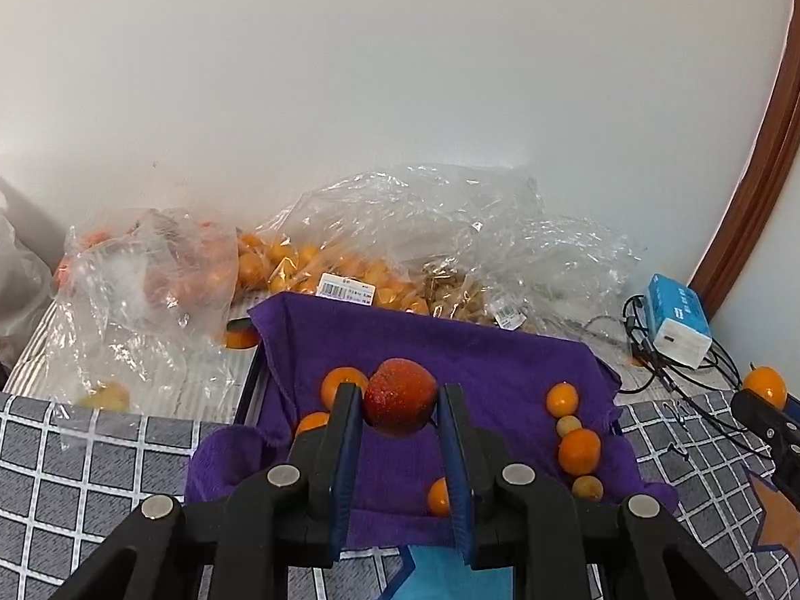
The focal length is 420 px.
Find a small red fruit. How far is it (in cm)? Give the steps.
Location: (399, 398)
Edge pixels: (387, 434), (413, 362)
Size in pixels = √((413 - 387)² + (434 - 362)²) = 77 px
Actual size ≈ 2.2 cm
Depth = focal length · actual size / size in pixels = 420 · 2.2 / 77 = 12.0 cm
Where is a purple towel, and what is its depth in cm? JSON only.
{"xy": [505, 370], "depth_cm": 40.4}
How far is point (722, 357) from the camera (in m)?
0.552
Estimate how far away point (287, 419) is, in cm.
29.2
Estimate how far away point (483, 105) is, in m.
0.427
